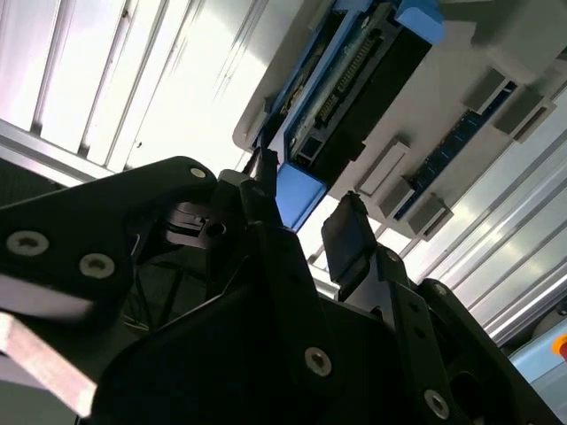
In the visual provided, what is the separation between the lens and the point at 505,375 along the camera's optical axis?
0.286 ft

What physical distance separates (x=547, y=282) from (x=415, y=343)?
0.42 meters

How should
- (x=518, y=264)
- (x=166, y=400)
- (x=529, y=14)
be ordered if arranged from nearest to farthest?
(x=166, y=400) < (x=529, y=14) < (x=518, y=264)

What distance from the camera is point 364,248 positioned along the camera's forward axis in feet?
0.40

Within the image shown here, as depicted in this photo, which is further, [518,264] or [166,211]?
[518,264]

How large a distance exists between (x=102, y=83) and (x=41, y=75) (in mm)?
47

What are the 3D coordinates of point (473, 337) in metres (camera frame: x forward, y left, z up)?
(0.098, -0.054, -0.036)

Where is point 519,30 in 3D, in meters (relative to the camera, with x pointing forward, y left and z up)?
(0.132, -0.090, 0.069)

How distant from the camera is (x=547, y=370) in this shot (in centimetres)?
40.6

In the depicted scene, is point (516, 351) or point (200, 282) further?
point (200, 282)

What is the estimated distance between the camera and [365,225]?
0.13 meters

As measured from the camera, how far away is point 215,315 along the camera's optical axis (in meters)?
0.07

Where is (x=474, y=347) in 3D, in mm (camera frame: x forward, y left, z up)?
(96, -53, -38)

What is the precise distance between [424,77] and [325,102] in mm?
173

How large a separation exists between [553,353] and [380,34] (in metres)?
0.44

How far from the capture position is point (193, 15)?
0.843 feet

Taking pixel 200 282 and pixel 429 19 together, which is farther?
pixel 200 282

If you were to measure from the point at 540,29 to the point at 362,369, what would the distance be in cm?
14.3

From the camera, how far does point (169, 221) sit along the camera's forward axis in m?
0.10

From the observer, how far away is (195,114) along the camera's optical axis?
0.29 metres

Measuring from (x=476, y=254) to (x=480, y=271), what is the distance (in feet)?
0.09

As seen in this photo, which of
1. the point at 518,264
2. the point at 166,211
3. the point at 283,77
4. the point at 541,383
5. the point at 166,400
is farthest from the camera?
the point at 541,383

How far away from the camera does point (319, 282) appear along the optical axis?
0.38m
